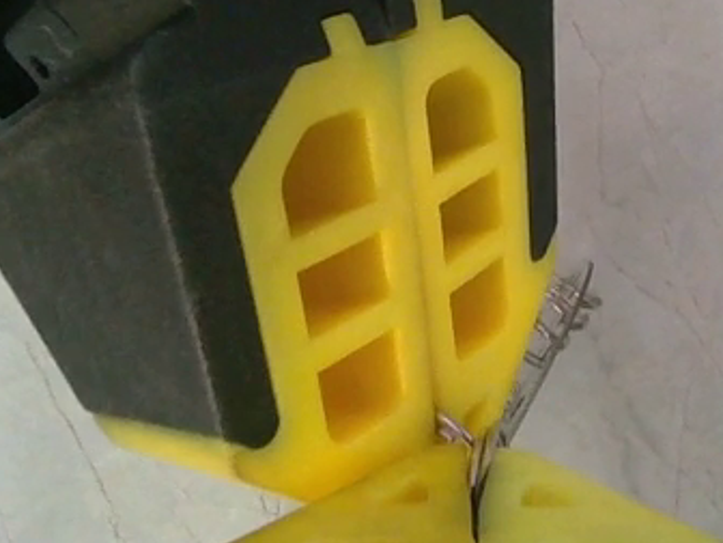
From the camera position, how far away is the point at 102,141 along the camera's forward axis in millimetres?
70

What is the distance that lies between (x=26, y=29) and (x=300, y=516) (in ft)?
0.173

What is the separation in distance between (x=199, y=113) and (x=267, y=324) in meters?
0.020

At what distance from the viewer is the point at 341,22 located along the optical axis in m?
0.074

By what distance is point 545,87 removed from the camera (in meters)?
0.095

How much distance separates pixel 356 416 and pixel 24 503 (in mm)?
171

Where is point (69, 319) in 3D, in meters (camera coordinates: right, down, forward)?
(-0.031, 0.005, 0.094)

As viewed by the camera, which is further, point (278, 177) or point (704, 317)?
point (704, 317)

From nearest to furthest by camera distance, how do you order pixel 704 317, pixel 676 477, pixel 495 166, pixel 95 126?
pixel 95 126 → pixel 495 166 → pixel 676 477 → pixel 704 317

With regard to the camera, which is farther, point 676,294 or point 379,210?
point 676,294

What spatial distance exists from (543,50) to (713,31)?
292mm

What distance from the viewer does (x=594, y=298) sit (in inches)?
11.07

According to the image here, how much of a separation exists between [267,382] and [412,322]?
18 millimetres

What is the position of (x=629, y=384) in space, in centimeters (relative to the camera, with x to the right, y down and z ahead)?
(8.7, 3.6, 27.0)

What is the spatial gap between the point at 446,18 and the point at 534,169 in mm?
24

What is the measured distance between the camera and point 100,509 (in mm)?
235

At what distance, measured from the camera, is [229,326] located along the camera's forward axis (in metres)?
0.074

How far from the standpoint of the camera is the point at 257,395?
3.07 inches

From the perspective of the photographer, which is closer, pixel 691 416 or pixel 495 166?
pixel 495 166

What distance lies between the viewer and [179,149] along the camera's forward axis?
66 mm

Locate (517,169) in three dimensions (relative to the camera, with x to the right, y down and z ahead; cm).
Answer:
(1.8, -1.2, 9.6)

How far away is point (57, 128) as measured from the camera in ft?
0.252

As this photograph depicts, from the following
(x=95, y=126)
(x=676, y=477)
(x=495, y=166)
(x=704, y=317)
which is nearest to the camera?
(x=95, y=126)
